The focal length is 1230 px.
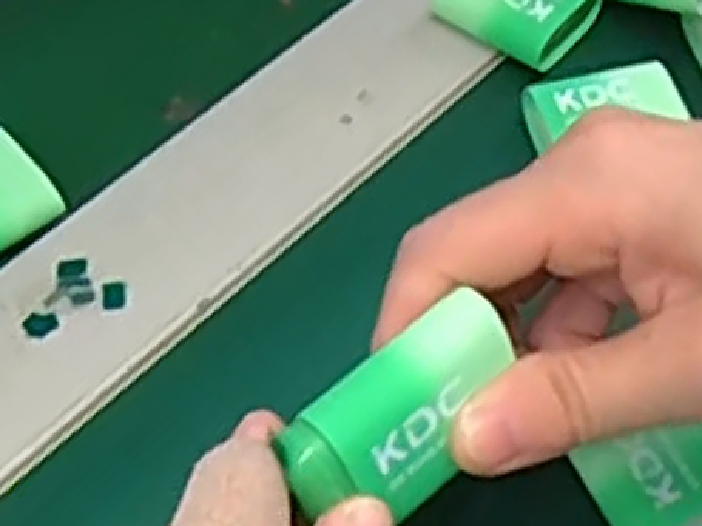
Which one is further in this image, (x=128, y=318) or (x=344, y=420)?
(x=128, y=318)

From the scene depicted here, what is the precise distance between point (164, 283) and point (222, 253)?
0.018 m

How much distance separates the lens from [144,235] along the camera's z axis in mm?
348

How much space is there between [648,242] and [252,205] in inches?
5.98

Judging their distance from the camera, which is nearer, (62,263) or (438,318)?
(438,318)

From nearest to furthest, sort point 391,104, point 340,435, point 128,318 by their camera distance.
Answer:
point 340,435 < point 128,318 < point 391,104

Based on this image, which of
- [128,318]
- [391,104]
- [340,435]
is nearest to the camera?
[340,435]

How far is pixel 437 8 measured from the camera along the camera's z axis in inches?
15.00

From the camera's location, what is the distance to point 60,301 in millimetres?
335

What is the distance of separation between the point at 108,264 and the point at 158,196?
0.026 meters

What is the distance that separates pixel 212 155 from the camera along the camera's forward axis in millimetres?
364

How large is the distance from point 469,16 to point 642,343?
6.82 inches

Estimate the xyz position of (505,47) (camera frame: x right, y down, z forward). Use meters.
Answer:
(0.047, -0.066, 0.373)

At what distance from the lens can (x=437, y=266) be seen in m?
0.238

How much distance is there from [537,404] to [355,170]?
13.7 centimetres

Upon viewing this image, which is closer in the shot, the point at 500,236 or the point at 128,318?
the point at 500,236

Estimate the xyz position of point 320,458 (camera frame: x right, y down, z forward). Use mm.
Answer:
(-5, 35, 222)

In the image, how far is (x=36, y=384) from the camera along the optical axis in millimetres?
322

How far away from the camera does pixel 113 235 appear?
0.347 metres

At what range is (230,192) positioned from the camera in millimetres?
357

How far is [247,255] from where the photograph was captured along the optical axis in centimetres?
34.3

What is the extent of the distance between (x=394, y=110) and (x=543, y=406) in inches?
6.13

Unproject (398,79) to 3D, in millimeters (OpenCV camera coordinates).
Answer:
(15, -56, 375)
